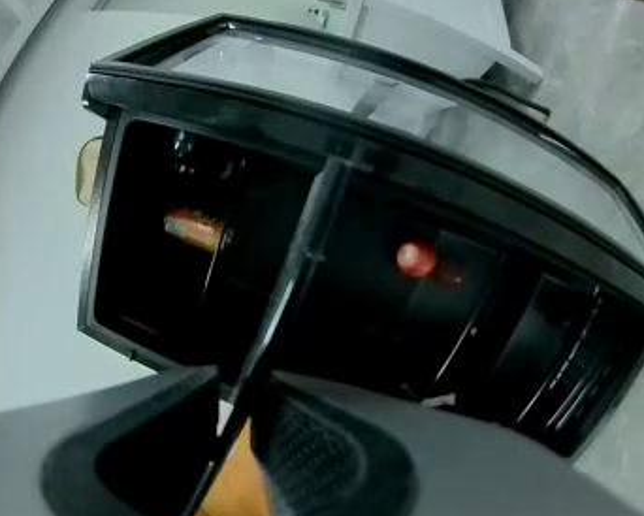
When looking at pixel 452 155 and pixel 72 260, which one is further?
pixel 72 260

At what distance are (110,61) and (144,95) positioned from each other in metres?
0.07

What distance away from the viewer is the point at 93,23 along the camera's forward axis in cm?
101.1

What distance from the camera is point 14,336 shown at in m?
0.85

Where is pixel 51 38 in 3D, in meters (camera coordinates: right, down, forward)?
(-1.597, -1.409, 0.941)

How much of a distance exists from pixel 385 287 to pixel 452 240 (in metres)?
0.17

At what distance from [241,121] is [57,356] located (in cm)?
141.1

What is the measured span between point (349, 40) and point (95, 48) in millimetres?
1618

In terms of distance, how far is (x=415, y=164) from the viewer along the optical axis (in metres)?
0.25

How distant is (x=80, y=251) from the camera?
948mm

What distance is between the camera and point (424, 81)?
1.547 feet

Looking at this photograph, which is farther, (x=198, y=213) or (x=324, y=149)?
(x=198, y=213)

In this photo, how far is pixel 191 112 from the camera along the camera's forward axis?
0.23 m

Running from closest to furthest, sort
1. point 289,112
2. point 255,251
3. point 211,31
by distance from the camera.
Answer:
1. point 289,112
2. point 211,31
3. point 255,251

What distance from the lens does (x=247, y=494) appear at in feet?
2.70

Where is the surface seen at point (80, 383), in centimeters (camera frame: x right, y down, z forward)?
(-101.6, 60.2, 91.7)

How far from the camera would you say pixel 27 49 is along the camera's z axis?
2.927 ft

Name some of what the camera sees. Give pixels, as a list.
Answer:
- shelf (302, 257)
